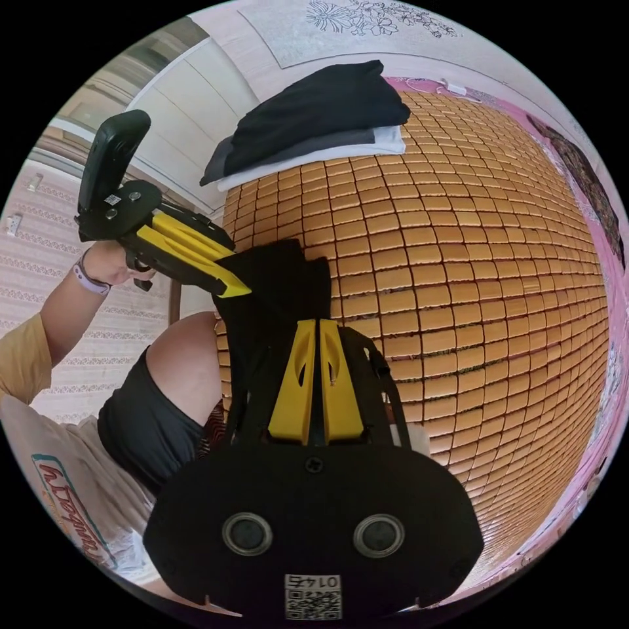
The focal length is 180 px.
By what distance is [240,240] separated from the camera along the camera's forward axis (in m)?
0.208

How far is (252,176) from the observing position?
0.204 metres

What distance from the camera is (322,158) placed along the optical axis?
0.550ft
